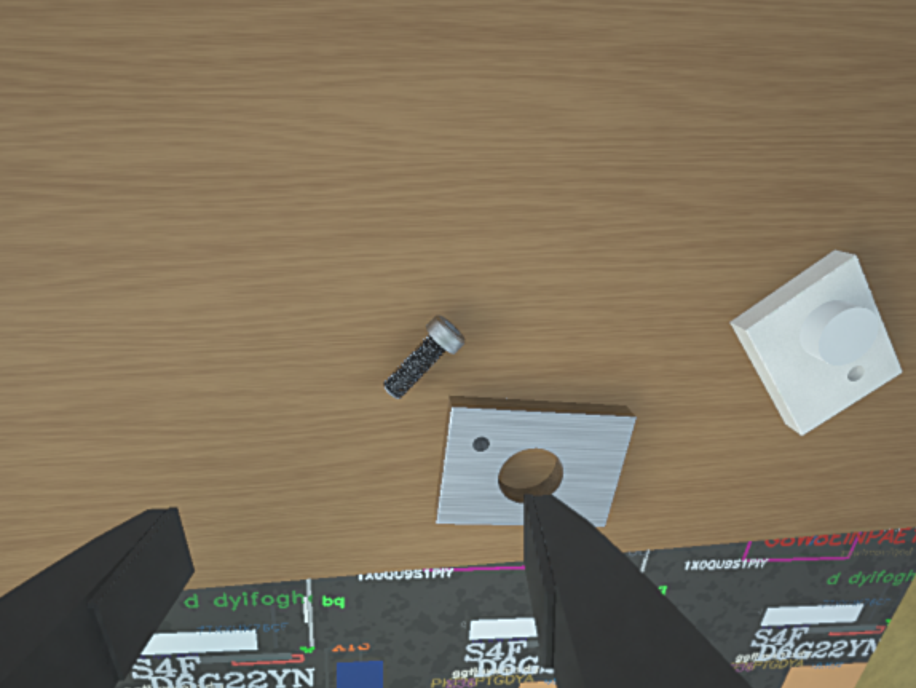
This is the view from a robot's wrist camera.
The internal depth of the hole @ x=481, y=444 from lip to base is 0.7 cm.
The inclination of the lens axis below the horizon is 68°.
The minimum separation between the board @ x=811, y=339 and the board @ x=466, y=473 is 5.5 cm.
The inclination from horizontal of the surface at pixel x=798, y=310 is 1°.
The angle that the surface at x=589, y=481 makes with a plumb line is 90°.
